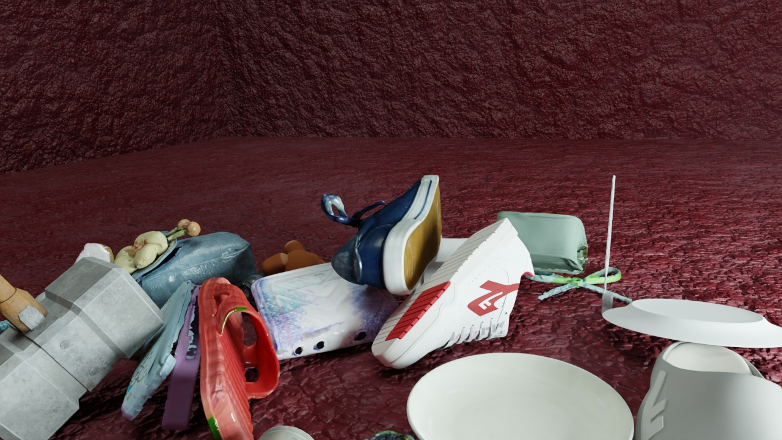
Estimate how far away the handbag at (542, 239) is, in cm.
80.6
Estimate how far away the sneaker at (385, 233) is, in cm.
74.6
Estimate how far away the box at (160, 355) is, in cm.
58.6
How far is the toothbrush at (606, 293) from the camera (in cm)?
67.2
